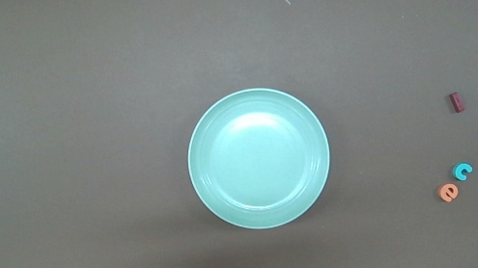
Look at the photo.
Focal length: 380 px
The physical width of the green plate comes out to 7.7 inches.
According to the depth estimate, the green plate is 21.2 inches from the camera.
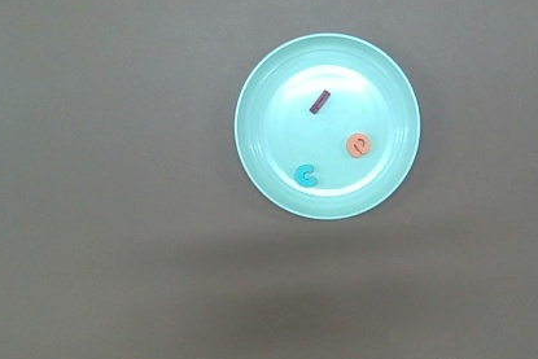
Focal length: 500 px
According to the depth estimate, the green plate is 21.8 inches from the camera.
